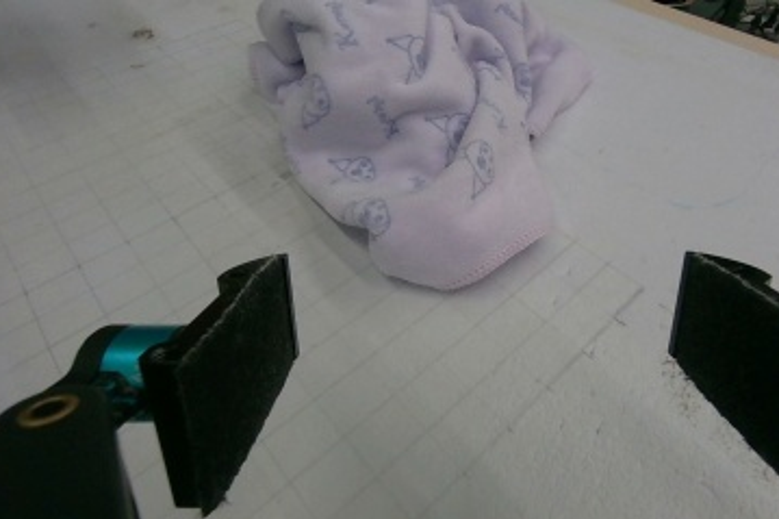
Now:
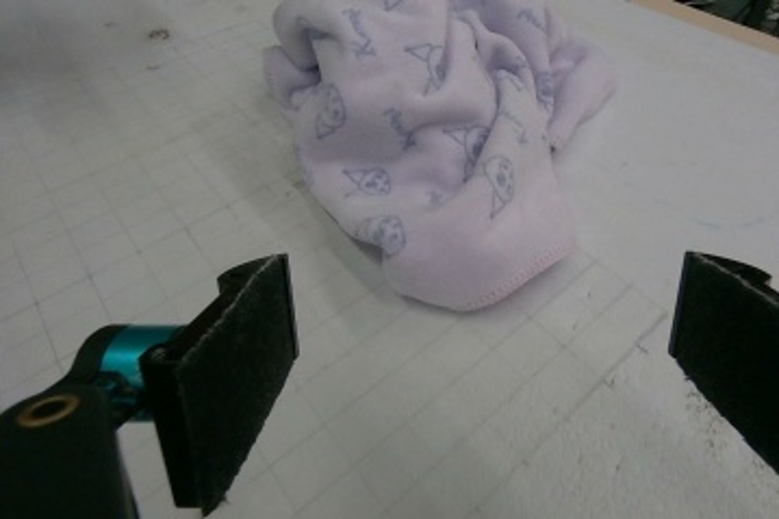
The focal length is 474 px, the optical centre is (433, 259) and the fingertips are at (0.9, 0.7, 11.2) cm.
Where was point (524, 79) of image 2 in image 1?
[502, 69]
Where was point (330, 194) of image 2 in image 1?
[317, 182]
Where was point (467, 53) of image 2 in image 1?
[447, 44]
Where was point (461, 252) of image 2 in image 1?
[444, 233]
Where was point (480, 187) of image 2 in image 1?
[462, 170]
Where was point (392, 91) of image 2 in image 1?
[375, 80]
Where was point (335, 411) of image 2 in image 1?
[325, 387]
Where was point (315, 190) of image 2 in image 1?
[301, 178]
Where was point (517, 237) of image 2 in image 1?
[498, 218]
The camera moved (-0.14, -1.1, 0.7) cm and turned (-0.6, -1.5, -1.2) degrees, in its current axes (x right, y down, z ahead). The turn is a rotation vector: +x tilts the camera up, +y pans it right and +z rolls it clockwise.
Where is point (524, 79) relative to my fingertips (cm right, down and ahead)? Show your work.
Match in image 1: (502, 69)
Lens distortion: small
With the camera's turn undone = (502, 69) rotated by (0.6, 1.5, 1.2) degrees = (519, 64)
Disparity in y = 64 - 79 = -15 px
Pixels from centre = 64 - 259 = -195 px
Depth = (focal length × move down - pixels from centre × move ahead) / disparity = (474 × (-1.1) - (-195) × 0.7) / (-15) = (-521.4 - (-136.5)) / (-15) = -384.9 / (-15) = 25.7 cm
Right of the camera ≈ 5.0 cm
Down from the camera ≈ -9.9 cm
Offset = (right, down, depth) - fingertips = (5.0, -9.9, 25.7) - (0.9, 0.7, 11.2) = (4.1, -10.6, 14.5) cm
Between the fingers? no
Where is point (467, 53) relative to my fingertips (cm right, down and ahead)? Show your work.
Match in image 1: (447, 44)
Lens distortion: small
With the camera's turn undone = (447, 44) rotated by (0.6, 1.5, 1.2) degrees = (464, 38)
Disparity in y = 38 - 53 = -15 px
Pixels from centre = 38 - 259 = -221 px
Depth = (focal length × move down - pixels from centre × move ahead) / disparity = (474 × (-1.1) - (-221) × 0.7) / (-15) = (-521.4 - (-154.7)) / (-15) = -366.7 / (-15) = 24.4 cm
Right of the camera = (x - centre x) × depth / focal length = (467 - 433) × 24.4 / 474 = 1.8 cm
Down from the camera = (y - centre y) × depth / focal length = (53 - 259) × 24.4 / 474 = -10.6 cm
Offset = (right, down, depth) - fingertips = (1.8, -10.6, 24.4) - (0.9, 0.7, 11.2) = (0.9, -11.3, 13.2) cm
Between the fingers? no
